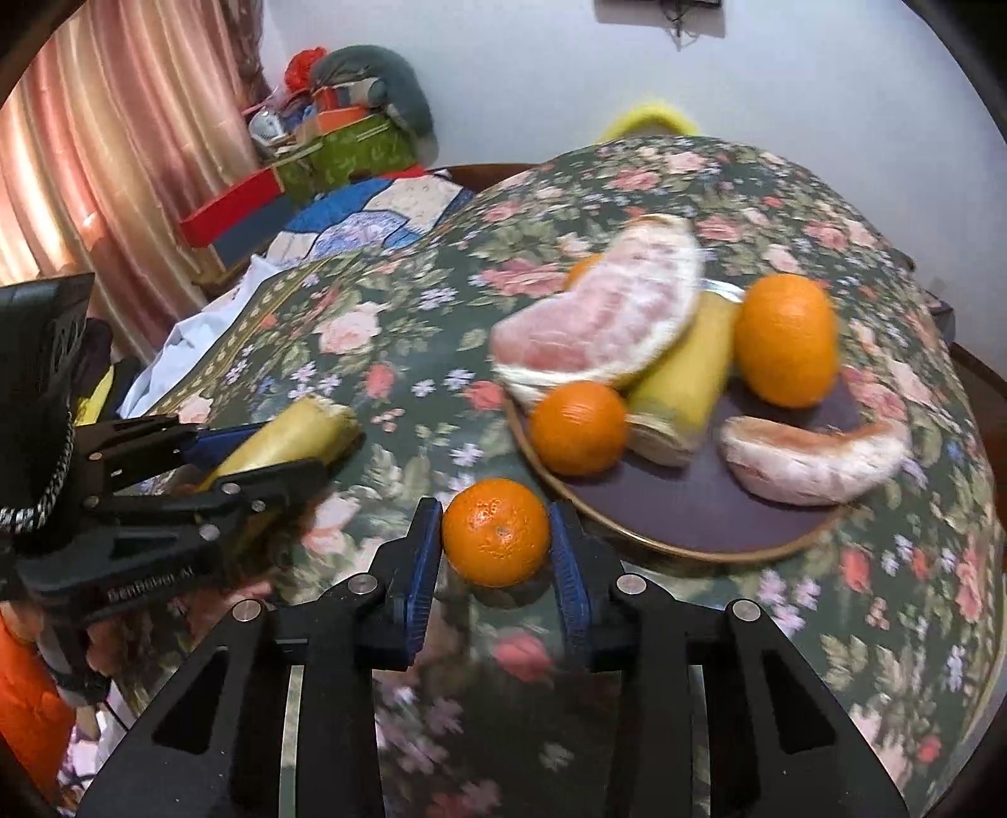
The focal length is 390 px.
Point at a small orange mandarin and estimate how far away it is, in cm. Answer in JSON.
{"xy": [496, 532], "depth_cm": 10.5}
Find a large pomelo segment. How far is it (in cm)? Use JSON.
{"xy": [598, 335], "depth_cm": 15.1}
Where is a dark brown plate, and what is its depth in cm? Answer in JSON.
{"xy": [693, 504], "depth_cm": 13.9}
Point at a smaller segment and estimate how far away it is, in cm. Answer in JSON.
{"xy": [811, 452], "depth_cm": 11.5}
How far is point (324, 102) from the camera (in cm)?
102.7
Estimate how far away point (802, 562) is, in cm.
11.5
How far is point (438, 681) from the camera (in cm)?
11.3
